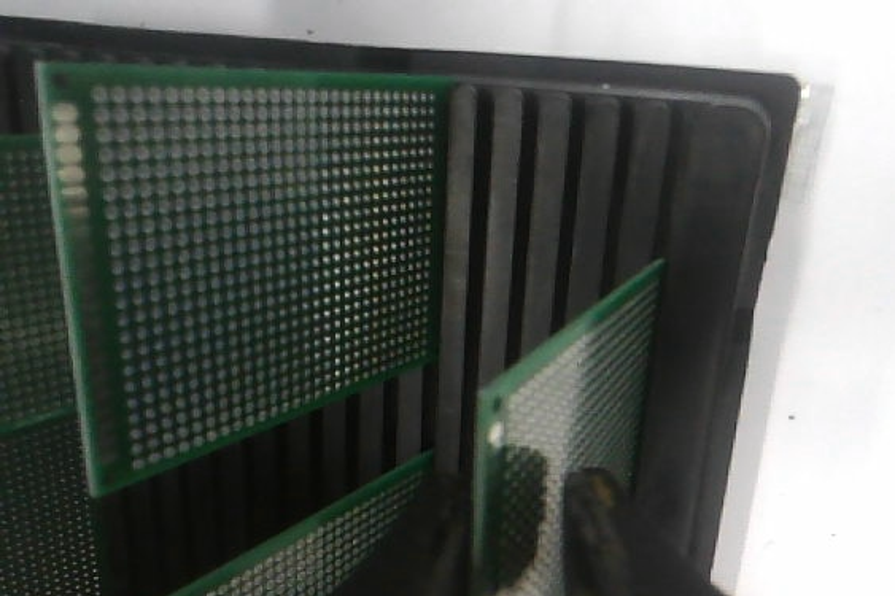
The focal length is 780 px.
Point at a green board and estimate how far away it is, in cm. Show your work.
Pixel: (248, 215)
Edges: (232, 440), (245, 70)
Apparent span = sqrt((245 - 232)^2 + (440 - 70)^2) = 370 px
Physical span: about 6.0 cm
Distance = focal length * physical span / apparent span = 780 * 6.0 / 370 = 12.6 cm
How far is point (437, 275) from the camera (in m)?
0.168
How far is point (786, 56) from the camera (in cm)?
17.0
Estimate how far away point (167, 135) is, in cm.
11.1
